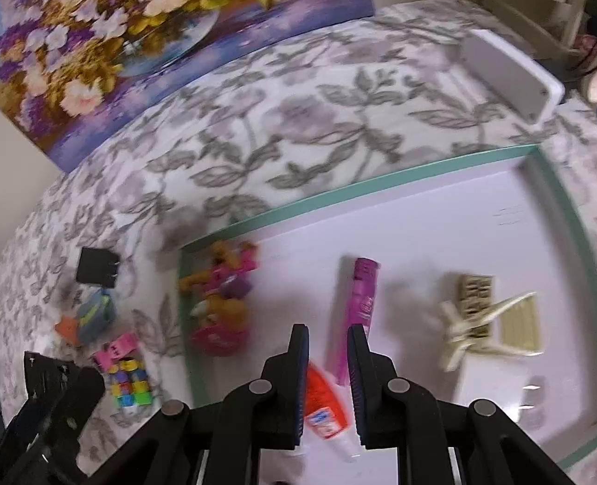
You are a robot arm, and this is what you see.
The 3D distance between the lighter at 356,312 and the spot at 330,206 comes to 75 millimeters.
From the viewpoint of this photo, the lighter at 356,312 is 170 millimeters away.
Between the spot at 417,157 and the spot at 371,480, the one closer to the camera is the spot at 371,480.
As far as I can tell, the spot at 236,384 is 188 millimeters from the camera.
